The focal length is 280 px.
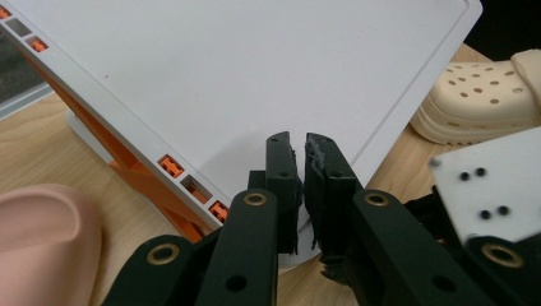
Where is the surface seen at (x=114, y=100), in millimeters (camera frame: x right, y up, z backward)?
(-64, 22, -112)

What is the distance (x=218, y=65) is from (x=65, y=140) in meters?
0.23

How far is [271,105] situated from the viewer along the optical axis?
127mm

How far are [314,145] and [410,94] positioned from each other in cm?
8.3

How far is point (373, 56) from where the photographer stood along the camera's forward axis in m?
0.15

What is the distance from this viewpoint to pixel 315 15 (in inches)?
6.37

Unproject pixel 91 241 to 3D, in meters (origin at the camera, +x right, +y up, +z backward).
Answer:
(-0.141, -0.070, -0.216)

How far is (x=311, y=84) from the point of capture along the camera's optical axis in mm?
137

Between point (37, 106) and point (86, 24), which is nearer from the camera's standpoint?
point (86, 24)

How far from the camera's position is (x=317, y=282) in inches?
9.98

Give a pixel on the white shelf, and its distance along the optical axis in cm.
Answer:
[255, 77], 13.3 cm

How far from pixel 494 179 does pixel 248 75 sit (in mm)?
131

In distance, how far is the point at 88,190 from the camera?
25.9 centimetres

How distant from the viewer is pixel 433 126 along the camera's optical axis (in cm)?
33.3

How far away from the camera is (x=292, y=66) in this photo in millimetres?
141

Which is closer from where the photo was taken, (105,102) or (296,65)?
(105,102)

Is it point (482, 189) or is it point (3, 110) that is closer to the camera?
point (482, 189)

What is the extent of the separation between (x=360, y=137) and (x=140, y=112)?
0.10 m
